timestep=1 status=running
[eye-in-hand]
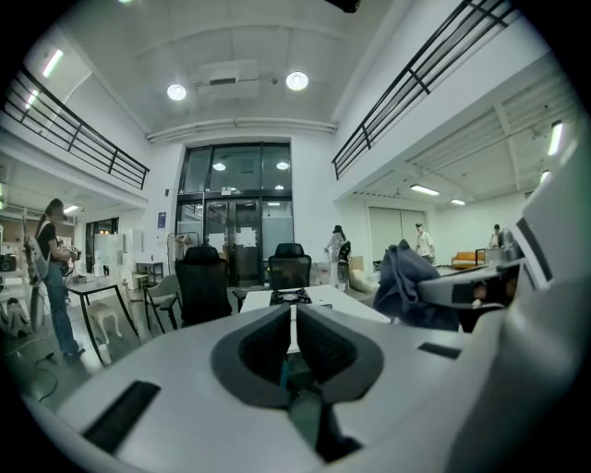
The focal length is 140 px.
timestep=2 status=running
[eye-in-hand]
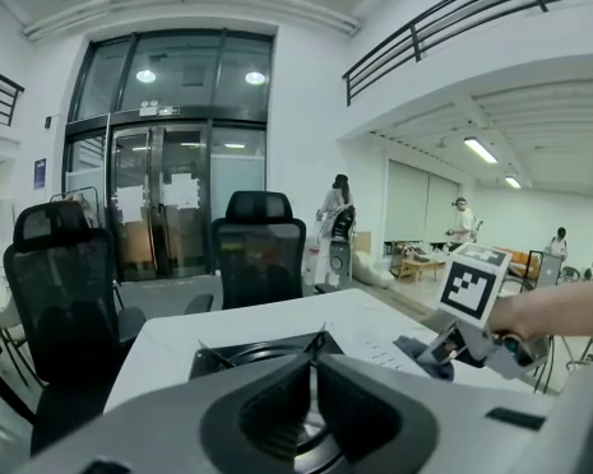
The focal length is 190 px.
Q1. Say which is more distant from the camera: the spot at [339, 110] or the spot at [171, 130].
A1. spot at [339, 110]

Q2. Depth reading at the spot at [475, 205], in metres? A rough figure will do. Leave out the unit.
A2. 4.3

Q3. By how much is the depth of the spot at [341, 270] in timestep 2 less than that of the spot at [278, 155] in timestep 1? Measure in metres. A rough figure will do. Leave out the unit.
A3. 1.6

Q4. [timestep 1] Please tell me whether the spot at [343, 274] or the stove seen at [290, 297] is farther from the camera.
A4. spot at [343, 274]

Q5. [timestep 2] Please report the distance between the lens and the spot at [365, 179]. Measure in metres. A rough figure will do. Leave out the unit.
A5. 3.5

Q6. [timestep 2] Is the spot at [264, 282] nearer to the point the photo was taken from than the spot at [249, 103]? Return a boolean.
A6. true

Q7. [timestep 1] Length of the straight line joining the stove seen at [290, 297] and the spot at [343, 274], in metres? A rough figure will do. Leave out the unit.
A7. 2.3

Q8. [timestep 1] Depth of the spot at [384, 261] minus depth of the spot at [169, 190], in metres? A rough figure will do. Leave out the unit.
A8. -2.9

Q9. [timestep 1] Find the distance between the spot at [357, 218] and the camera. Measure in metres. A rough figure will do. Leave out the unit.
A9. 4.0

